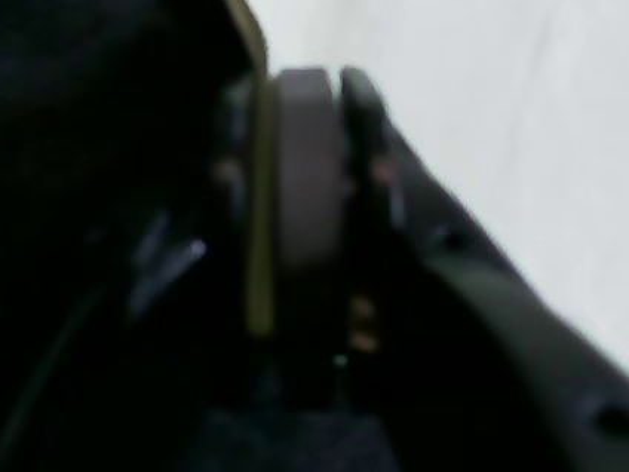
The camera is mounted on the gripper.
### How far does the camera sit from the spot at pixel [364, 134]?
10.2 cm

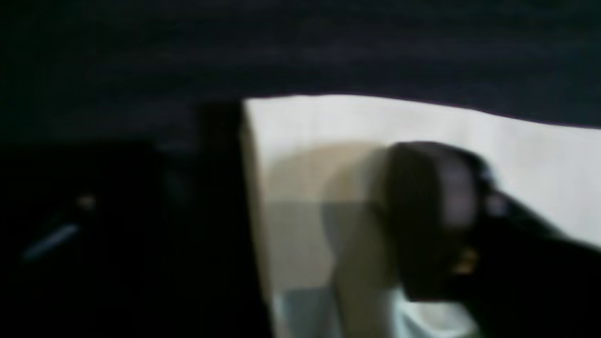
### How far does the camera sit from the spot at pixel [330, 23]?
12.4 cm

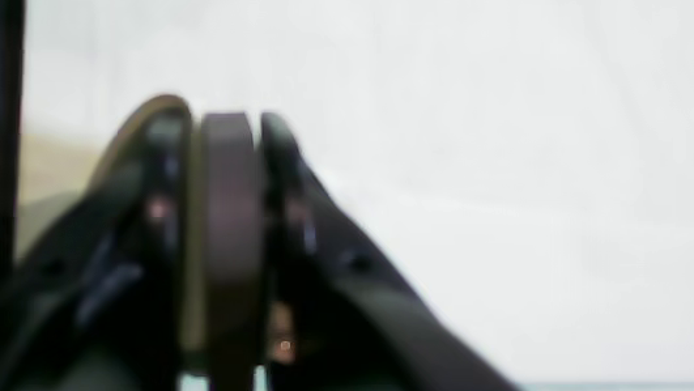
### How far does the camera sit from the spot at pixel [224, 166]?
10.2 cm

